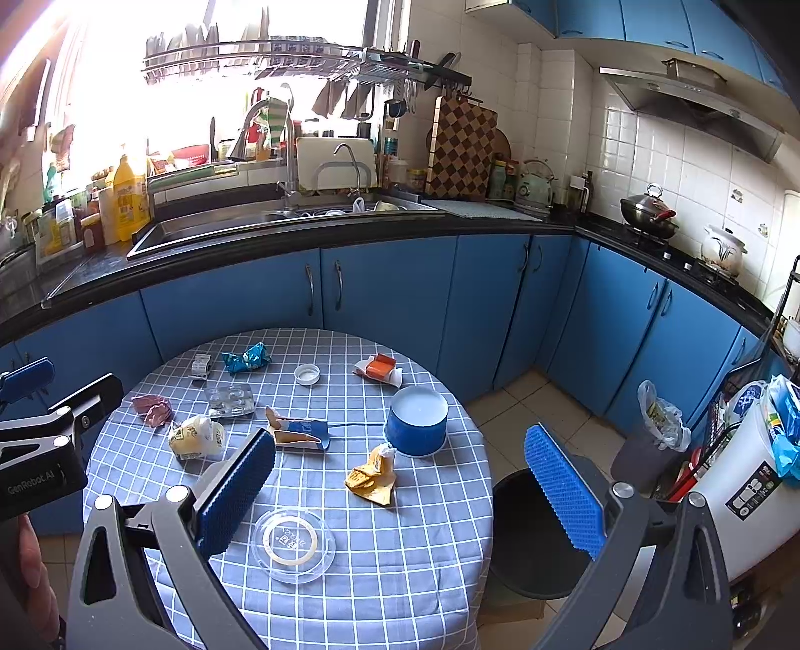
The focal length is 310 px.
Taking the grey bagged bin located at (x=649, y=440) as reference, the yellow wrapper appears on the left side in the photo.
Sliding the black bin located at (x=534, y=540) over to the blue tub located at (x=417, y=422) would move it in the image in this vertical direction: up.
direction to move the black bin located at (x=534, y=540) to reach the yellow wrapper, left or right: left
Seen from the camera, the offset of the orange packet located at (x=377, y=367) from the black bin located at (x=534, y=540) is 12 inches left, 14 inches up and 1 inch back.
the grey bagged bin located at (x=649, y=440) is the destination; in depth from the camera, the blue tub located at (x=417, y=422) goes farther
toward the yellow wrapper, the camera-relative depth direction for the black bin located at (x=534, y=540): closer
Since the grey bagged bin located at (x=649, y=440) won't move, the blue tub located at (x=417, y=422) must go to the right in the image to meet it.
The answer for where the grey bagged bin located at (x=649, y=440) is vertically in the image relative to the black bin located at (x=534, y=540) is up.
